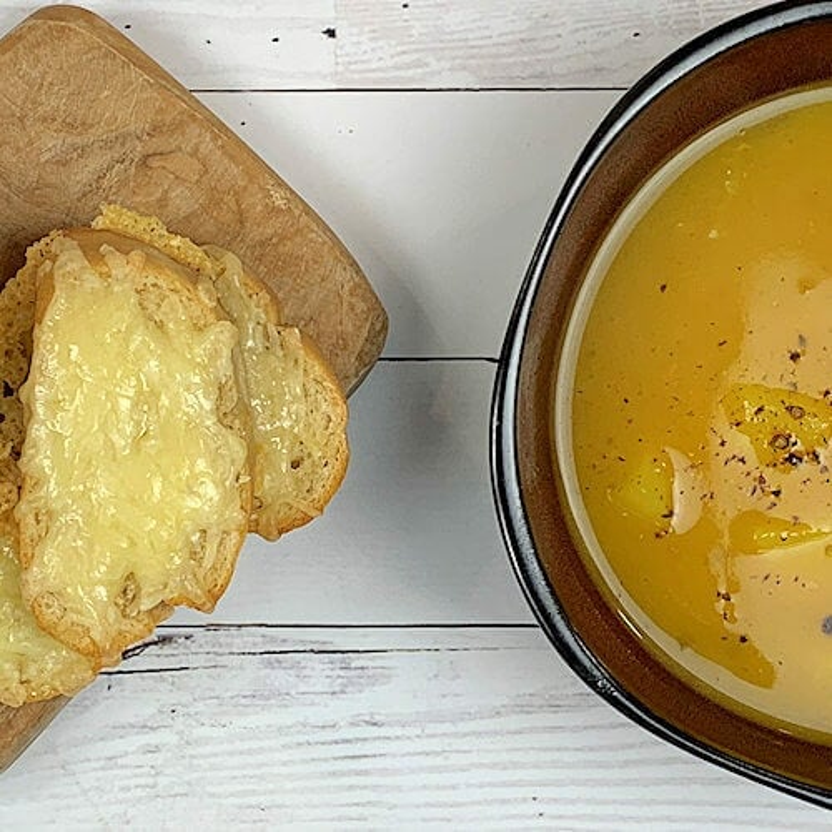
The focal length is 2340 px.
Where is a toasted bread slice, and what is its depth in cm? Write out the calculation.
Pixel: (128, 446)
Opposite edges: (112, 659), (115, 240)
Apparent span = √((115 - 112)² + (659 - 240)²) = 419 px
Real span ≈ 10.5 cm
Depth = focal length · real span / apparent span = 2340 · 10.5 / 419 = 58.6 cm
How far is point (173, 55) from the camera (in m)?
0.65
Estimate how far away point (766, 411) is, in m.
0.58
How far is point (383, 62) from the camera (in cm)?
64.9
